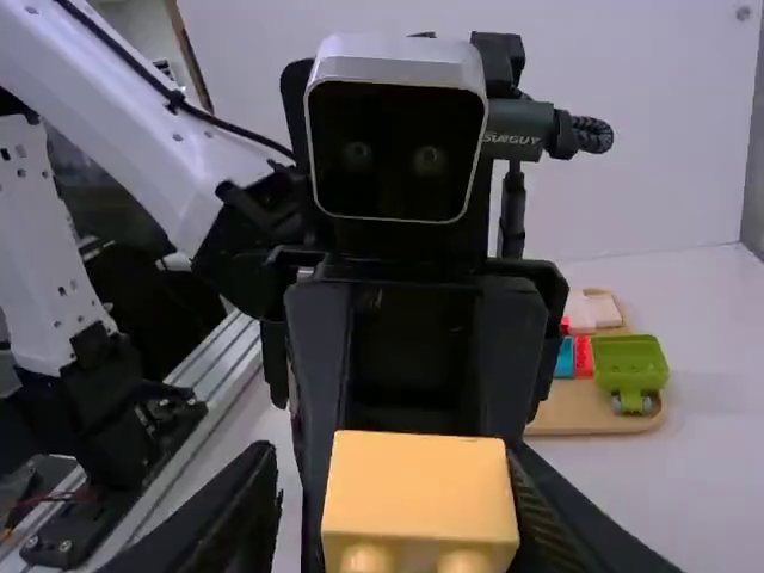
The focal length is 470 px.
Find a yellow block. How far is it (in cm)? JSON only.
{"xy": [418, 504], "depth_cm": 7.9}
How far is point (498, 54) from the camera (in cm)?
11.8
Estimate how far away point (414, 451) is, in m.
0.086
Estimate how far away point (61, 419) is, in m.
0.407
